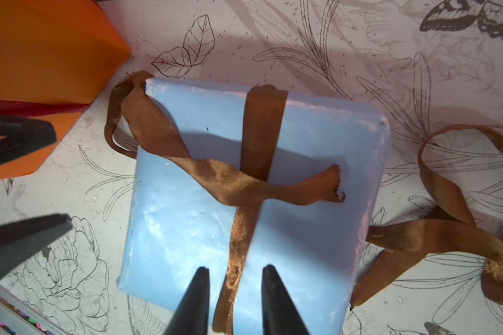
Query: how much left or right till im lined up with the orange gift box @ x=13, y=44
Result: left 13.7 cm
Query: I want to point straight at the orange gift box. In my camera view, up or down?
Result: up
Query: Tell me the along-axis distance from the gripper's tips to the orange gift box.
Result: approximately 9.2 cm
